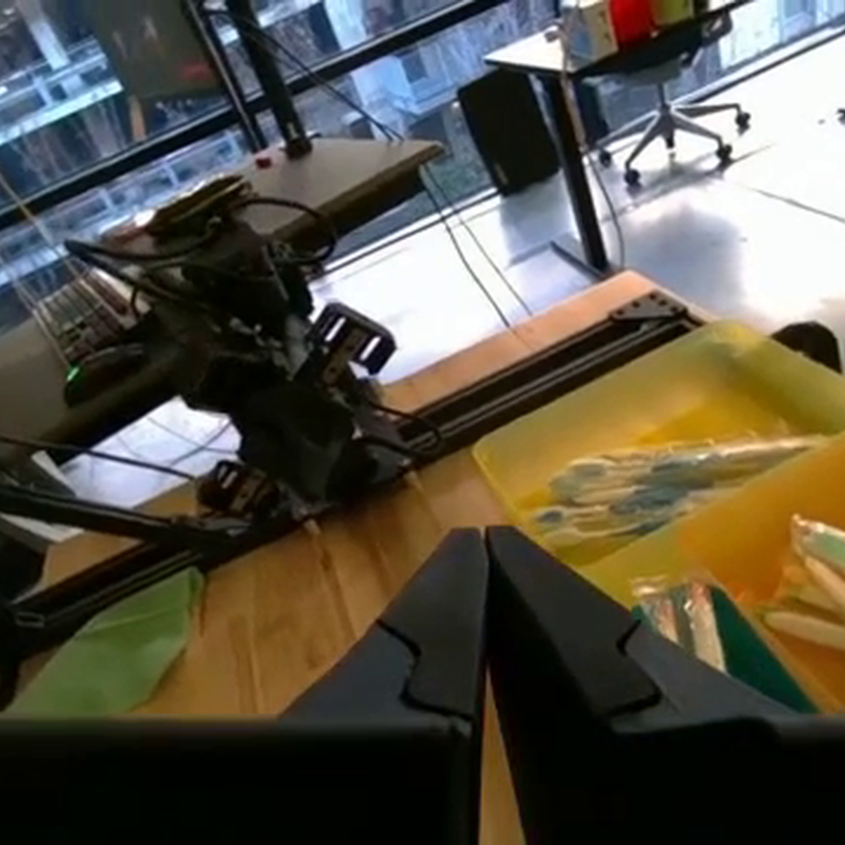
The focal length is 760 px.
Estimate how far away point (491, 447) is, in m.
0.643
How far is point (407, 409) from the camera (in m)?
0.842
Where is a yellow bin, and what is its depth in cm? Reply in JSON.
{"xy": [721, 386], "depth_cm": 67.4}
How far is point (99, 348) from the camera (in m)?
1.116
